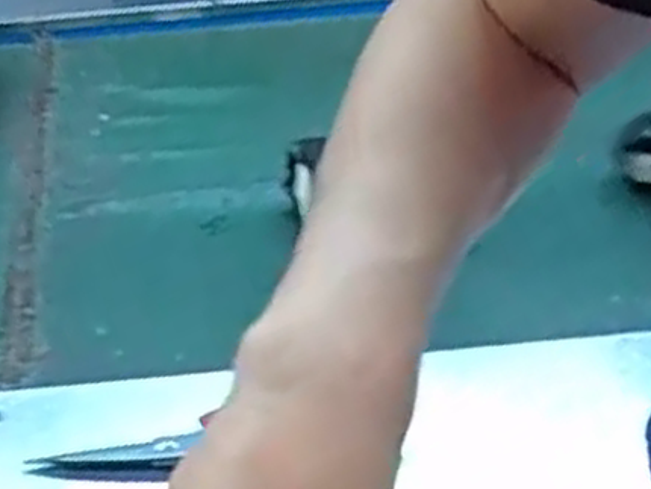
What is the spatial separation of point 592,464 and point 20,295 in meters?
0.428

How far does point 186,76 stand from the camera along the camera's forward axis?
1.263 meters

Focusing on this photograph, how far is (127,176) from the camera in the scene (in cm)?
102.3

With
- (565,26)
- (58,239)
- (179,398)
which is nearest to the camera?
(565,26)

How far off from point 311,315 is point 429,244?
0.142 ft

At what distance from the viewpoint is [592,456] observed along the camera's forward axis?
0.744 metres

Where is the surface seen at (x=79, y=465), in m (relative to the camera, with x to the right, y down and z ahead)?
(-0.145, 0.131, 0.639)

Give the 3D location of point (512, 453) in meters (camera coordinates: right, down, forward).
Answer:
(0.119, 0.136, 0.745)

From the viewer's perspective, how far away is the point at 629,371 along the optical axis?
746mm

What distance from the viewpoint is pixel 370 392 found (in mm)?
300

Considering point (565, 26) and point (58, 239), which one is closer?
point (565, 26)

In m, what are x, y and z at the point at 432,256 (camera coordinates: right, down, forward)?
(0.030, 0.004, 0.329)

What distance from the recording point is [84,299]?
0.837m

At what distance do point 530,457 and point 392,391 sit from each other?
1.529ft

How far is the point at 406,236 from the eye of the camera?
336 millimetres

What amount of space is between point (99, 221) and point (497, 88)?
0.607 metres

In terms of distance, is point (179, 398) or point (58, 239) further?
point (58, 239)

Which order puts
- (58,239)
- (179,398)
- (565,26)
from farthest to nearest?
(58,239), (179,398), (565,26)

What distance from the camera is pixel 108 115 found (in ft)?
3.744

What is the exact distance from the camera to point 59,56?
1267 mm

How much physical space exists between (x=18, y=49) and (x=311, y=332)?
1070 mm

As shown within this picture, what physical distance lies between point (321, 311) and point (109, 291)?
55.8 cm
